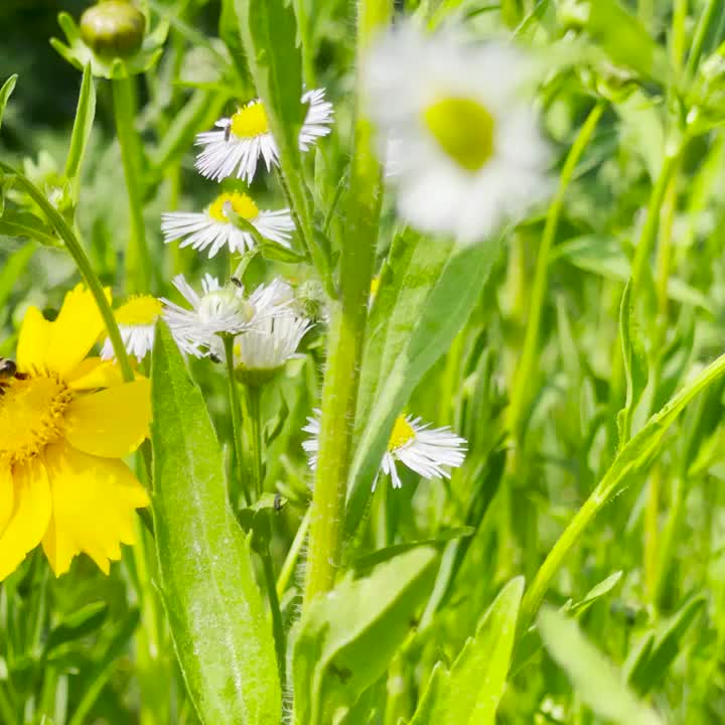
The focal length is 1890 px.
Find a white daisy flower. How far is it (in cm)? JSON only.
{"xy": [455, 131], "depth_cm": 18.9}
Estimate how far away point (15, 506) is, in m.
0.30
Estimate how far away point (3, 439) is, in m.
0.30
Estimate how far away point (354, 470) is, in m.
0.24
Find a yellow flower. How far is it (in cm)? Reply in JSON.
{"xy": [53, 452], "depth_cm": 30.1}
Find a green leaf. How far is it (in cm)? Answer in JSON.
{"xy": [410, 340], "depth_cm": 24.1}
